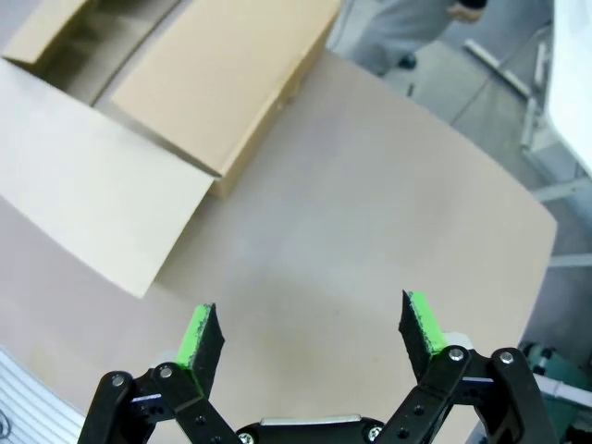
Would you say the surface at <84, 320> sits under 0.2 m away from the camera?
no
How far from the camera would you say the surface at <451, 354> is?
approximately 0.096 m
What distance is the surface at <244, 20> from the camera at?
approximately 0.269 m
Depth of the surface at <511, 154> from the viewer?
approximately 1.367 m
Depth reading at the surface at <177, 327>?
approximately 0.371 m
how far the surface at <451, 354> from the surface at <84, 320>
approximately 0.433 m
Does the surface at <459, 353> lie farther from the camera than the surface at <173, 331>?
no
